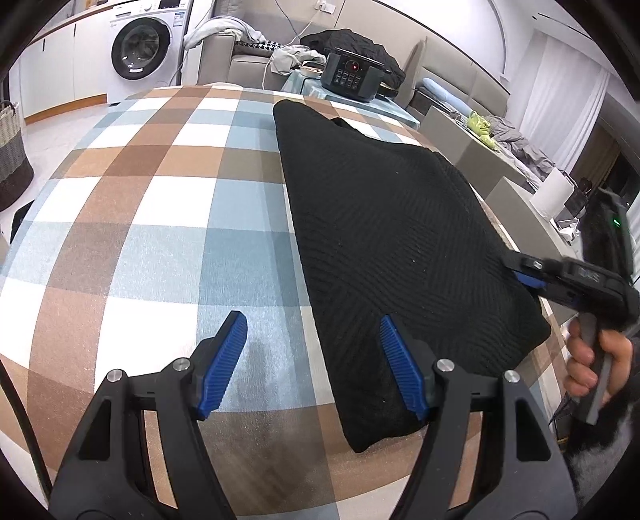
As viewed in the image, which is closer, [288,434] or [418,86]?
[288,434]

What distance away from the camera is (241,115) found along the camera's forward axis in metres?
0.32

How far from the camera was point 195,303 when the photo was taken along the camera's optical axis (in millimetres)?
139

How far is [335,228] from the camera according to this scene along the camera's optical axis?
6.90 inches

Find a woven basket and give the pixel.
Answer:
[12,156]

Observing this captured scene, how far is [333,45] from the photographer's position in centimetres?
134.7

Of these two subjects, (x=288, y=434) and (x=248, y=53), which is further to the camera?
(x=248, y=53)

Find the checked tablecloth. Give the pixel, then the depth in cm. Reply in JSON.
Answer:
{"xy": [160, 208], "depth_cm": 17.2}

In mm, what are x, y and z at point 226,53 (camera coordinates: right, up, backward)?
(-565, 1321, -1137)

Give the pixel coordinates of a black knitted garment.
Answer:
(384, 236)

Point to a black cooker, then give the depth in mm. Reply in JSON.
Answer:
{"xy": [352, 74], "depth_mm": 819}

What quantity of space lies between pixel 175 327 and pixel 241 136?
24.4 cm

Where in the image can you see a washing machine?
[140,48]

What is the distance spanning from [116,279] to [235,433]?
12.1 cm

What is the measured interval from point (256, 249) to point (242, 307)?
0.05 m

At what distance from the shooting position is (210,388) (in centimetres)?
6.7

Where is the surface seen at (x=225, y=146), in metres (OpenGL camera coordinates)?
(-0.099, 0.125, -0.252)

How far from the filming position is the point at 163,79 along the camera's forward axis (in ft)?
4.33

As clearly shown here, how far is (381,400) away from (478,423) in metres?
0.12

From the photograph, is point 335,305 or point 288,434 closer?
point 288,434

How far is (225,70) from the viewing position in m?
1.23

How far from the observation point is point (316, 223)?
0.17m
